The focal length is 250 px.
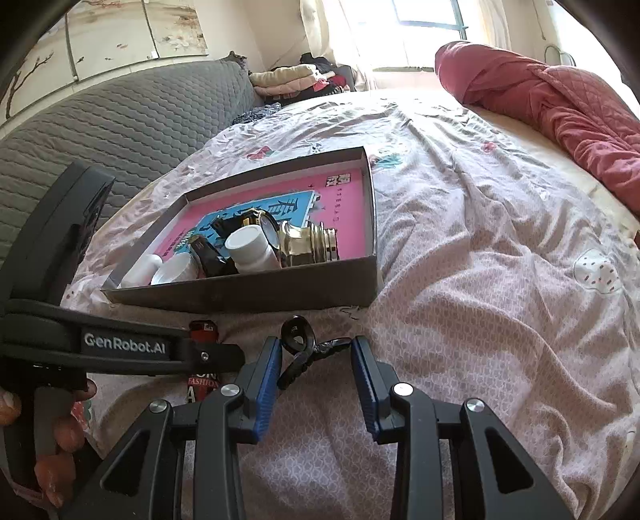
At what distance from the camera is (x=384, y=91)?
3.499 feet

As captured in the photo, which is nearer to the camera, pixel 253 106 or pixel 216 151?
pixel 216 151

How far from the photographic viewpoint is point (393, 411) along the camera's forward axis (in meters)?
0.070

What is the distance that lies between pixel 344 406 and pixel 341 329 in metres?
0.047

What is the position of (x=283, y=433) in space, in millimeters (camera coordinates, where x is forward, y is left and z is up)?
(106, 17, -78)

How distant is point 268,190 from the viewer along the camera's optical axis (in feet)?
1.047

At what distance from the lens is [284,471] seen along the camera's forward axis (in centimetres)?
9.0

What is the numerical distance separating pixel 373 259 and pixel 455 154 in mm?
274

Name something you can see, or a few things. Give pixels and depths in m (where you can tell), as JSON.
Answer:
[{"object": "shallow grey box", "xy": [256, 288], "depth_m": 0.152}, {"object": "rolled pink quilt", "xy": [560, 112]}, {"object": "grey padded headboard", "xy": [119, 119]}, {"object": "white-capped pill bottle", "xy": [250, 248], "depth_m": 0.141}, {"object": "gold fitting", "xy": [308, 244], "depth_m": 0.143}, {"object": "cord", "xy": [298, 346]}]

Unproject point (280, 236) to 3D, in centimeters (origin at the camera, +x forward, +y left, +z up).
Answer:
(14.7, 2.3, 2.6)

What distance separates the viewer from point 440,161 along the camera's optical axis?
0.912 feet

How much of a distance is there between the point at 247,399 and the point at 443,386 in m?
0.090

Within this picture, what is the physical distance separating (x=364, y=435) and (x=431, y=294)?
85mm

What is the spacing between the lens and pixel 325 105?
32.00 inches

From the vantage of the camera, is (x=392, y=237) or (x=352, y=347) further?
(x=392, y=237)

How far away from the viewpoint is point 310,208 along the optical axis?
0.249m

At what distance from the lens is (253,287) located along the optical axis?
15.1 cm

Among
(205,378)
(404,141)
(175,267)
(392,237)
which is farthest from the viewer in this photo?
(404,141)
